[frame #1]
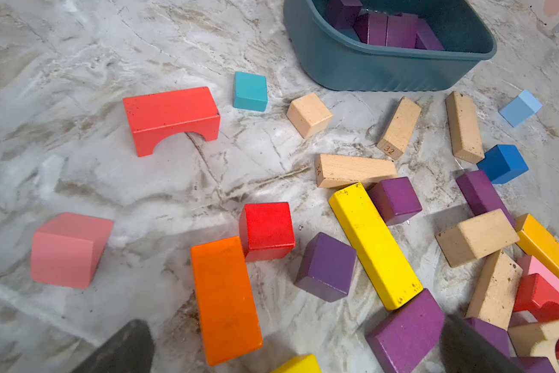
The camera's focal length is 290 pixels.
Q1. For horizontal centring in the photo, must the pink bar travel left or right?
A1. left

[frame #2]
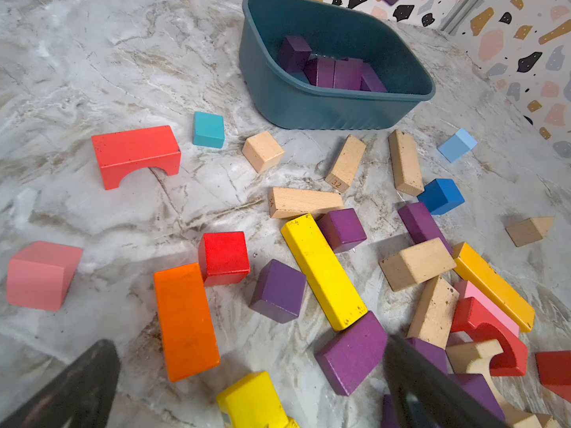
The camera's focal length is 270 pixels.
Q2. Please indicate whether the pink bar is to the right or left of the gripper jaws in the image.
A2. right

